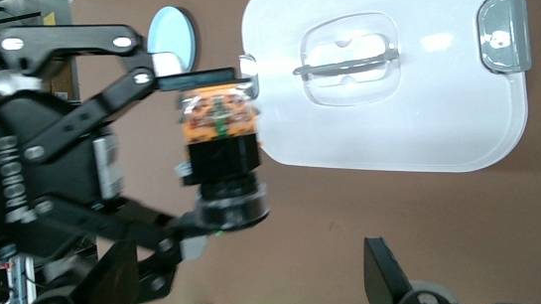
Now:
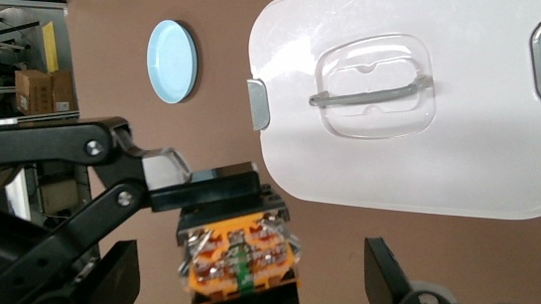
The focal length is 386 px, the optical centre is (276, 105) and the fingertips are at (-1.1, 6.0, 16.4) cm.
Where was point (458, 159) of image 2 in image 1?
[416, 120]
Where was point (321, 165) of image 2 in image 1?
[302, 131]
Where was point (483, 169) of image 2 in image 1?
[437, 128]
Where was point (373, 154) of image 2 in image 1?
[347, 119]
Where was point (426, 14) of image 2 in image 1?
out of view
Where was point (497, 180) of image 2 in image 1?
[448, 137]
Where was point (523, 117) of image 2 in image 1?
[470, 82]
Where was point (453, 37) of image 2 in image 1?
[415, 14]
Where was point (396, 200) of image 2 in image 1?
[364, 158]
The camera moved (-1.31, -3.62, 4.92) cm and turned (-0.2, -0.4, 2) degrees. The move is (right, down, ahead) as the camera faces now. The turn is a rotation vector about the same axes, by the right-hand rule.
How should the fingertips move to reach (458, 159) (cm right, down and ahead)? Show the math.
In image 1: (416, 120)
Lens distortion: small
Without the rotation = (416, 120) rotated by (0.2, 0.4, -2) degrees = (419, 114)
Parallax in y = 114 - 159 = -45 px
Pixels from centre = 114 - 105 = 9 px
Depth = (focal length * move down - pixels from centre * move ahead) / parallax = (386 * (-3.62) - 9 * 4.92) / (-45) = (-1397.32 - 44.28) / (-45) = -1441.6 / (-45) = 32.0 cm
Right of the camera = (x - centre x) * depth / focal length = (458 - 276) * 32.0 / 386 = 15.1 cm
Down from the camera = (y - centre y) * depth / focal length = (159 - 105) * 32.0 / 386 = 4.5 cm
From the fingertips = (right, down, depth) - fingertips = (15.1, 4.5, 32.0) - (-1.1, 6.0, 16.4) = (16.2, -1.5, 15.6) cm
Would the fingertips close on that exact spot? no
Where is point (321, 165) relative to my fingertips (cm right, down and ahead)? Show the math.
In image 1: (302, 131)
Lens distortion: small
Without the rotation = (302, 131) rotated by (0.2, 0.4, -2) degrees = (306, 129)
Parallax in y = 129 - 165 = -36 px
Pixels from centre = 129 - 105 = 24 px
Depth = (focal length * move down - pixels from centre * move ahead) / parallax = (386 * (-3.62) - 24 * 4.92) / (-36) = (-1397.32 - 118.08) / (-36) = -1515.4 / (-36) = 42.1 cm
Right of the camera = (x - centre x) * depth / focal length = (321 - 276) * 42.1 / 386 = 4.9 cm
Down from the camera = (y - centre y) * depth / focal length = (165 - 105) * 42.1 / 386 = 6.5 cm
From the fingertips = (right, down, depth) - fingertips = (4.9, 6.5, 42.1) - (-1.1, 6.0, 16.4) = (6.0, 0.5, 25.7) cm
Would the fingertips close on that exact spot? no
